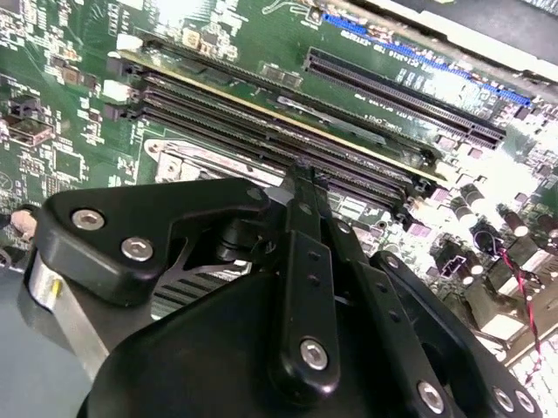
Input: How far does the camera sit from the spot at pixel (x=371, y=392)?
Output: I'd estimate 7 centimetres.
Input: Which is nearer in depth, the spot at pixel (x=129, y=101) or the spot at pixel (x=474, y=290)?
Output: Closer: the spot at pixel (x=129, y=101)
Input: Determine the distance from the spot at pixel (x=129, y=101) to the spot at pixel (x=43, y=219).
Output: Somewhere around 10 centimetres.
Input: Of the spot at pixel (x=431, y=200) and the spot at pixel (x=328, y=61), which lies nearer to the camera?
Output: Closer: the spot at pixel (x=328, y=61)
Input: what is distance of the spot at pixel (x=550, y=262) to the camera
Output: It's 17 centimetres away.
Input: Tell me the distance from the viewpoint to the spot at pixel (x=43, y=219).
Output: Its depth is about 7 centimetres.
Input: Roughly how far is the spot at pixel (x=550, y=262) from the spot at pixel (x=371, y=392) in the actual scene?
Output: About 15 centimetres, straight-line.
